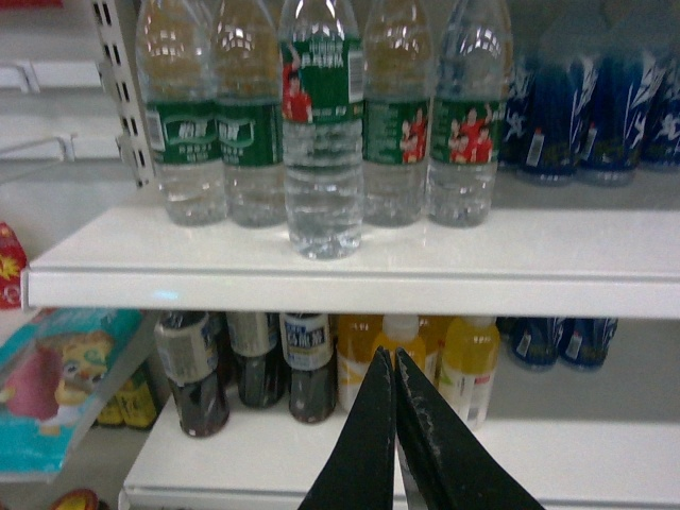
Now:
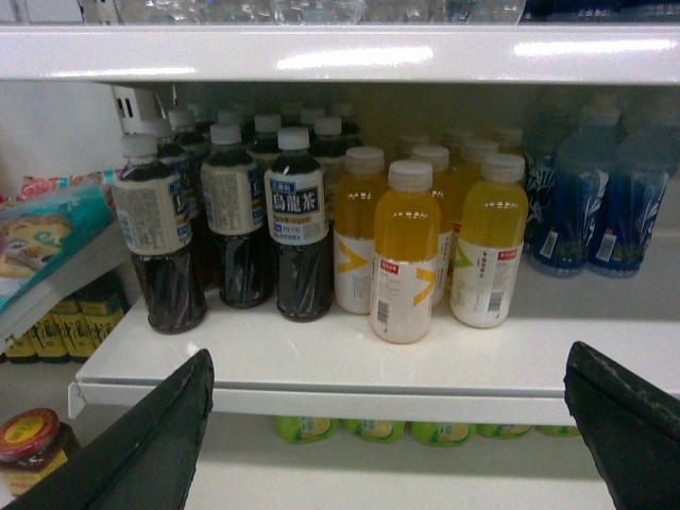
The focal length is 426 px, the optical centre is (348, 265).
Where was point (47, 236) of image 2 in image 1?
[94, 354]
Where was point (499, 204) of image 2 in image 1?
[475, 338]
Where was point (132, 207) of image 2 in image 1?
[171, 349]
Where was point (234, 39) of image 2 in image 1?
[263, 280]
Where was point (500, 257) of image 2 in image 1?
[477, 382]
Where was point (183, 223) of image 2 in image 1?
[211, 354]
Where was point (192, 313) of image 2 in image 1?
[217, 419]
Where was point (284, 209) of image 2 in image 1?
[296, 344]
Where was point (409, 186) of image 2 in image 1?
[400, 334]
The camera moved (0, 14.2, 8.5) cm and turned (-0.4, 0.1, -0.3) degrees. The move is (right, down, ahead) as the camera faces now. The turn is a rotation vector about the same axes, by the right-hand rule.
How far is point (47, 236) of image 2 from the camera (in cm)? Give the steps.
Same point in image 1: (94, 354)
Lens distortion: small
Without the rotation = (94, 354) rotated by (0.4, -0.1, 0.3) degrees = (93, 350)
Parallax in y = 350 - 236 = 114 px
Pixels from centre = 350 - 265 = 85 px
Depth = (focal length · move down - pixels from centre · move ahead) / parallax = (426 · 14.2 - 85 · 8.5) / 114 = (6049.2 - 722.5) / 114 = 5326.7 / 114 = 46.7 cm
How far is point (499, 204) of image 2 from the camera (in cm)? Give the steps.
Same point in image 1: (475, 338)
Lens distortion: small
Without the rotation = (475, 338) rotated by (0.4, -0.1, 0.3) degrees = (474, 336)
Parallax in y = 336 - 204 = 132 px
Pixels from centre = 336 - 265 = 71 px
Depth = (focal length · move down - pixels from centre · move ahead) / parallax = (426 · 14.2 - 71 · 8.5) / 132 = (6049.2 - 603.5) / 132 = 5445.7 / 132 = 41.3 cm
